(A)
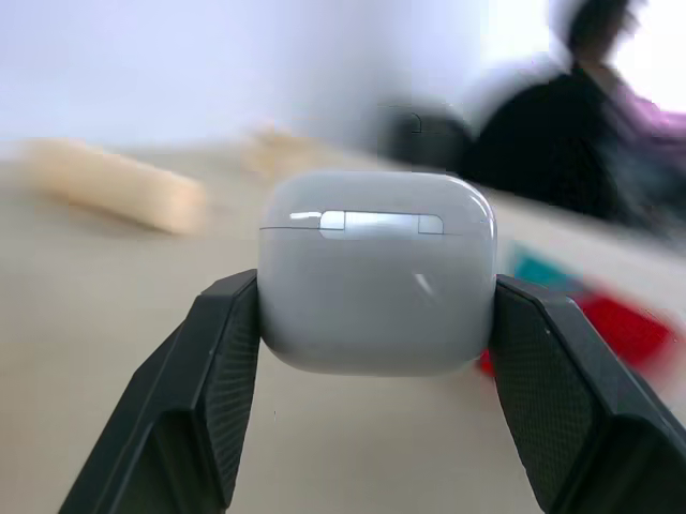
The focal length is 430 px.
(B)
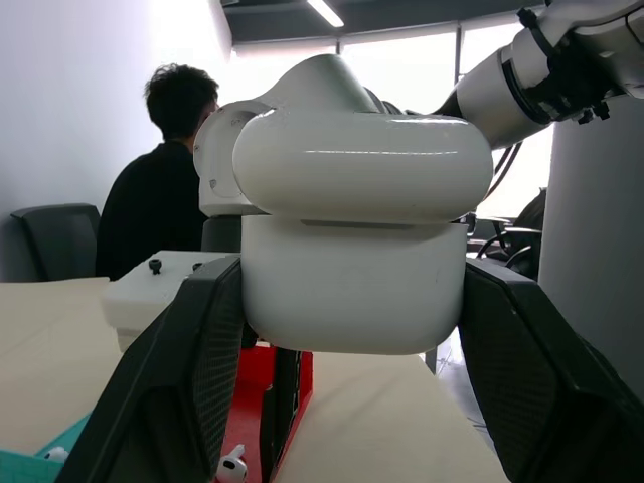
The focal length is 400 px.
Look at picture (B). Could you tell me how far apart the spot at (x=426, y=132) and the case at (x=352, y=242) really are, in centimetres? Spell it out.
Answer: three centimetres
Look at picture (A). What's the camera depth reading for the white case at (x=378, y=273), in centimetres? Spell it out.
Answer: nine centimetres
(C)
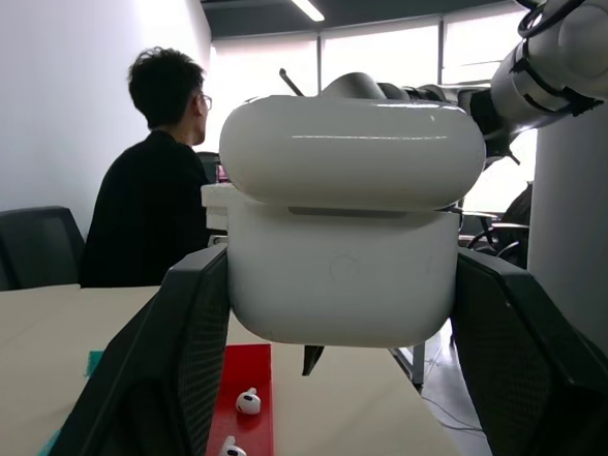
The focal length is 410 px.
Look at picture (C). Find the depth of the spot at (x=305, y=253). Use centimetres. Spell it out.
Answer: nine centimetres
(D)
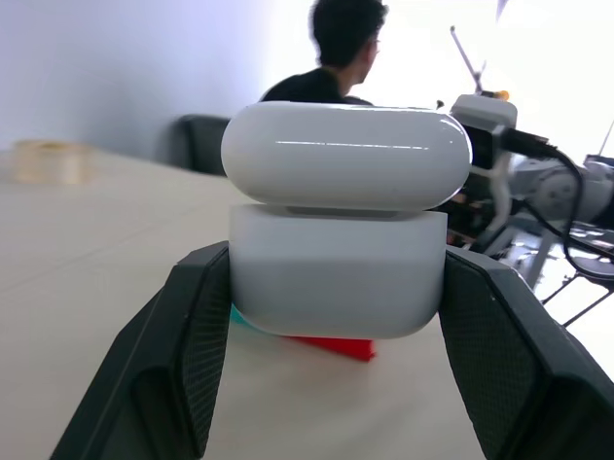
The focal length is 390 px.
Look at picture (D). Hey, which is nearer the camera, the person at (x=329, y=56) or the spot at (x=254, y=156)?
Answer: the spot at (x=254, y=156)
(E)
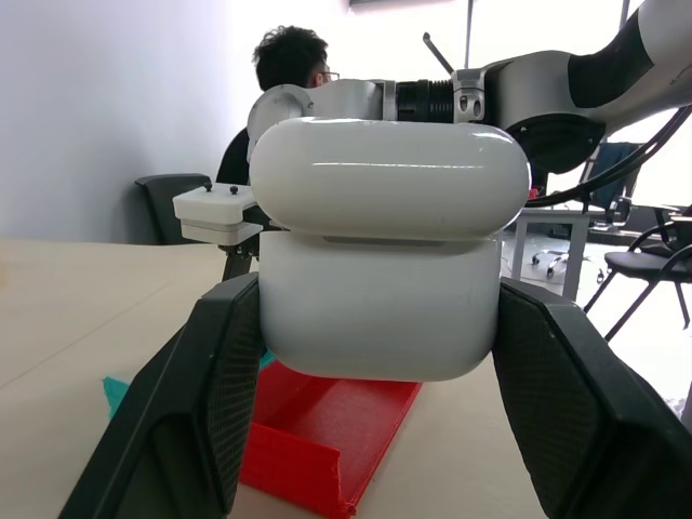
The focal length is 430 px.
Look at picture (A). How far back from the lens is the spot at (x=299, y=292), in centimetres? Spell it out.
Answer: nine centimetres
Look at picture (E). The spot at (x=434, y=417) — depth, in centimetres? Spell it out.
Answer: thirty-one centimetres
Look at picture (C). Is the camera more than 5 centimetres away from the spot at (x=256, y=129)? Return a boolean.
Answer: true
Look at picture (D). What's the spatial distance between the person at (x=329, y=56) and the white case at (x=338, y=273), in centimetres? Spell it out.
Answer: one hundred five centimetres
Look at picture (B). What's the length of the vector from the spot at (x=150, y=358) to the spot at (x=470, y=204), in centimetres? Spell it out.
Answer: six centimetres
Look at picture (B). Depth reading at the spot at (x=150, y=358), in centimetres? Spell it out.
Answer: six centimetres
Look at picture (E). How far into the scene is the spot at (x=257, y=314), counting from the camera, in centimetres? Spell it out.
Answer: nine centimetres
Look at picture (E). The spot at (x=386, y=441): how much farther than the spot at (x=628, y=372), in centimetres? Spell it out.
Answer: twenty-two centimetres
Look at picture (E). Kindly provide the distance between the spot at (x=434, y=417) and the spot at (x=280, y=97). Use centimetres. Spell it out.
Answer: twenty-five centimetres
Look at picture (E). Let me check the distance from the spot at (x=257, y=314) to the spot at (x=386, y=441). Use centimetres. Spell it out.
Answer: twenty-three centimetres
